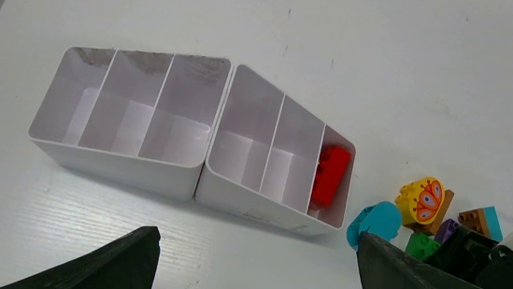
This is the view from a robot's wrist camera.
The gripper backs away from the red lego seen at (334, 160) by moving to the left.
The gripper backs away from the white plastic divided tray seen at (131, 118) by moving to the right.
